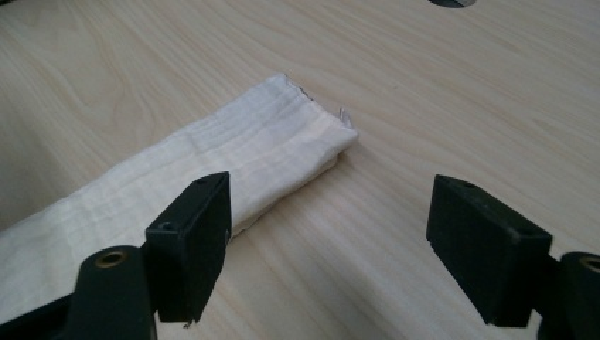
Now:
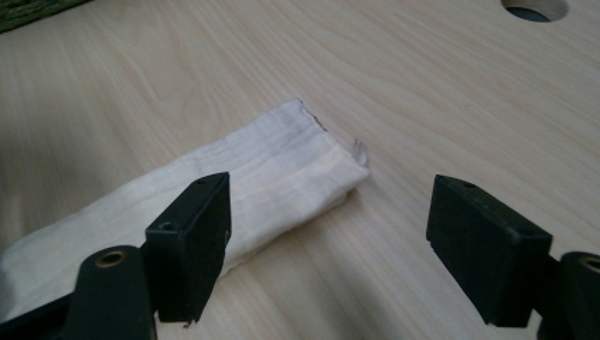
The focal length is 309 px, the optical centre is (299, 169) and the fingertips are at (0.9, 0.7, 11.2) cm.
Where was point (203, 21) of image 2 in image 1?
[129, 22]
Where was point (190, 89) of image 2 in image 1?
[119, 93]
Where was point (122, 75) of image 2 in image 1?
[41, 83]
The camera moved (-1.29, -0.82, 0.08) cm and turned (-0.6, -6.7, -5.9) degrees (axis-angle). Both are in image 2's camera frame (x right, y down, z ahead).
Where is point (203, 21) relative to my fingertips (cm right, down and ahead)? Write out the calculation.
In image 1: (129, 22)
Lens distortion: small
Without the rotation = (129, 22) rotated by (0.6, 6.7, 5.9) degrees = (188, 12)
Shift in x = 188 - 203 = -15 px
Pixels from centre = 188 - 299 = -111 px
Depth = (focal length × move right - pixels from centre × move ahead) / shift = (309 × (-1.29) - (-111) × 0.08) / (-15) = (-398.61 - (-8.88)) / (-15) = -389.73 / (-15) = 26.0 cm
Right of the camera = (x - centre x) × depth / focal length = (203 - 299) × 26.0 / 309 = -8.1 cm
Down from the camera = (y - centre y) × depth / focal length = (21 - 169) × 26.0 / 309 = -12.5 cm
From the fingertips = (right, down, depth) - fingertips = (-8.1, -12.5, 26.0) - (0.9, 0.7, 11.2) = (-9.0, -13.2, 14.8) cm
Between the fingers? no
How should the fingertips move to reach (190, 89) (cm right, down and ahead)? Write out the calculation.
In image 1: (119, 93)
Lens distortion: small
Without the rotation = (119, 93) rotated by (0.6, 6.7, 5.9) degrees = (172, 79)
Shift in x = 172 - 190 = -18 px
Pixels from centre = 172 - 299 = -127 px
Depth = (focal length × move right - pixels from centre × move ahead) / shift = (309 × (-1.29) - (-127) × 0.08) / (-18) = (-398.61 - (-10.16)) / (-18) = -388.45 / (-18) = 21.6 cm
Right of the camera = (x - centre x) × depth / focal length = (190 - 299) × 21.6 / 309 = -7.6 cm
Down from the camera = (y - centre y) × depth / focal length = (89 - 169) × 21.6 / 309 = -5.6 cm
From the fingertips = (right, down, depth) - fingertips = (-7.6, -5.6, 21.6) - (0.9, 0.7, 11.2) = (-8.5, -6.3, 10.4) cm
Between the fingers? no
